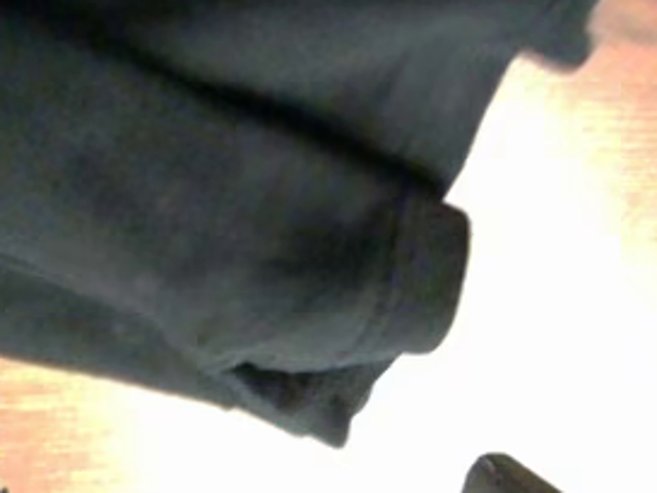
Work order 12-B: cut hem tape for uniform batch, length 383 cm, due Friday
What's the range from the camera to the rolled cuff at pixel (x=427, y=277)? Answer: 19 cm.
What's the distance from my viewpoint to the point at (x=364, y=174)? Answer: 20 cm.
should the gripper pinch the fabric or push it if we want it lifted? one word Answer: Pinch
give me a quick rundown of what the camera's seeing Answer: A piece of dark grey or black cloth, folded and bunched, fills the upper left and middle of the view. The surface behind it is blown out to white, with orange-tan patches showing near the edges. A dark rounded tip pokes in at the bottom edge, probably part of the gripper.
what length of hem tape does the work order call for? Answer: 383 cm
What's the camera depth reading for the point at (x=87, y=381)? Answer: 21 cm.
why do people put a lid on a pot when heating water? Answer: The lid keeps heat and steam in, so the water boils faster.
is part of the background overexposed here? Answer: Yes, a big area of it is washed out to plain white.
